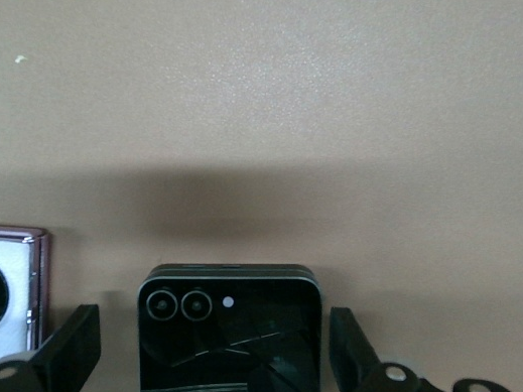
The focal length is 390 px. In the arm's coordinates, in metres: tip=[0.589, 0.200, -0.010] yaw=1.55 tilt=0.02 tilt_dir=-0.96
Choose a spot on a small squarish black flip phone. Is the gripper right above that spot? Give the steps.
Small squarish black flip phone: at (230, 324)
Where the gripper would land: (215, 315)
Error right in the picture ≈ 0.007 m
Error up in the picture ≈ 0.003 m
Picture right, in the arm's axes = (cos(yaw), sin(yaw)) = (cos(1.55), sin(1.55)) = (0.021, 1.000)
Picture up, in the arm's axes = (-sin(yaw), cos(yaw)) = (-1.000, 0.021)
Move = error right · picture right + error up · picture up = 0.007 · (0.021, 1.000) + 0.003 · (-1.000, 0.021) = (-0.003, 0.007) m
New position = tip + move = (0.589, 0.200) + (-0.003, 0.007) = (0.586, 0.207) m
Distance to move = √((-0.003)² + 0.007²) = 0.008 m
Lined up (within 0.02 m)? 0.008 < 0.02, so yes
